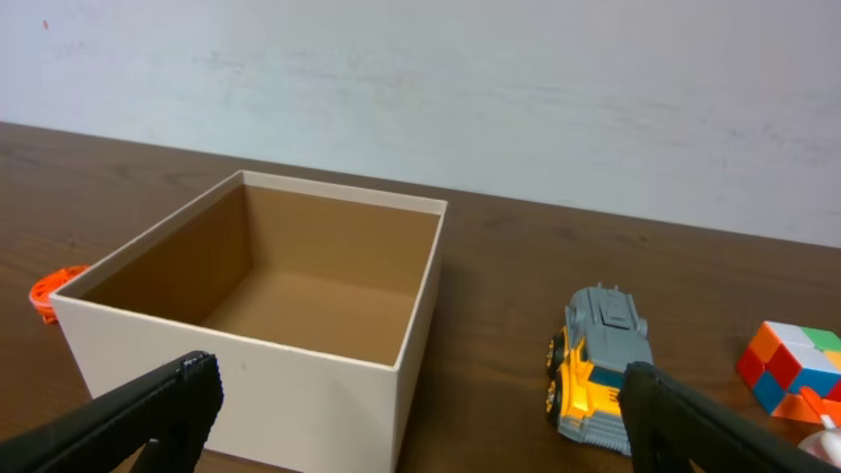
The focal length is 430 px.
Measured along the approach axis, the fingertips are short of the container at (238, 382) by 9.0 centimetres.
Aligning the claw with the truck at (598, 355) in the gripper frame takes 11.1 centimetres to the right and 10.4 centimetres down.
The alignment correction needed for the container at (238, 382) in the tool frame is 9.0 centimetres to the left and 8.5 centimetres down.
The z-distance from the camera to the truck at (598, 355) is 26.1 centimetres.
